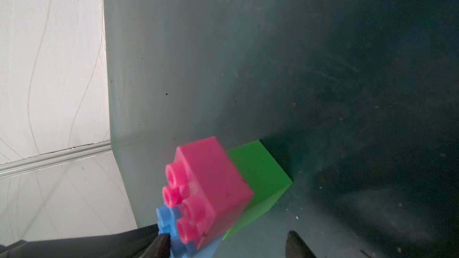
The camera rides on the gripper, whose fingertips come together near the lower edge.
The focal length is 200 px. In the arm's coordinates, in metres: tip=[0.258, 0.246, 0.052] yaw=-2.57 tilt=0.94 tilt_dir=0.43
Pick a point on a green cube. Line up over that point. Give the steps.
Green cube: at (261, 177)
Going straight down, the gripper lands at: (286, 204)
Error right in the image ≈ -0.008 m
Error up in the image ≈ 0.018 m
Image right, in the arm's axes = (cos(yaw), sin(yaw)) = (cos(-2.57), sin(-2.57)) = (-0.841, -0.541)
Image up, in the arm's axes = (-sin(yaw), cos(yaw)) = (0.541, -0.841)
Move = error right * image right + error up * image up = -0.008 * (-0.841, -0.541) + 0.018 * (0.541, -0.841) = (0.016, -0.011) m
Target = tip + move = (0.258, 0.246) + (0.016, -0.011) = (0.274, 0.235) m
Length of the move = sqrt(0.016^2 + (-0.011)^2) = 0.019 m
Lined up before the move (within 0.02 m)? 0.019 < 0.02, so yes
